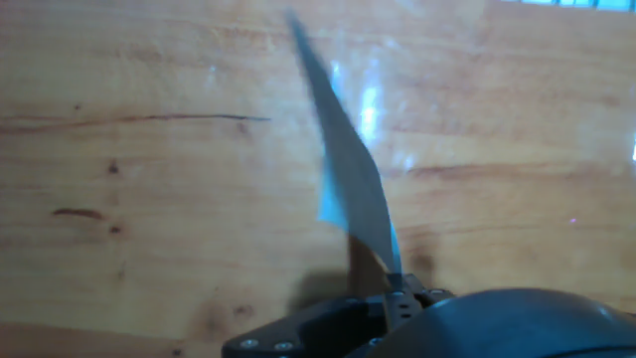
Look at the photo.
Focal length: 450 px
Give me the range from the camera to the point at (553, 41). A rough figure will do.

Depth: 31cm.

